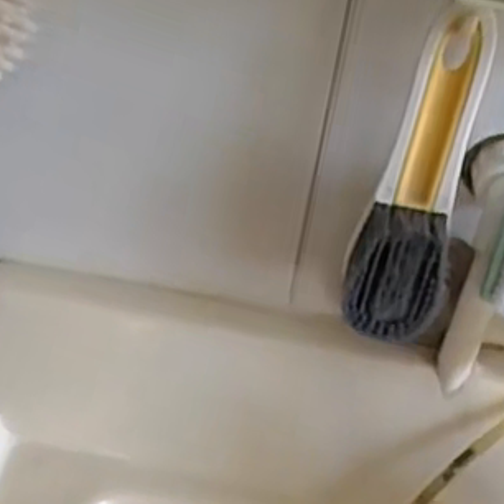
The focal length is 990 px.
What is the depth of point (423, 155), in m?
0.46
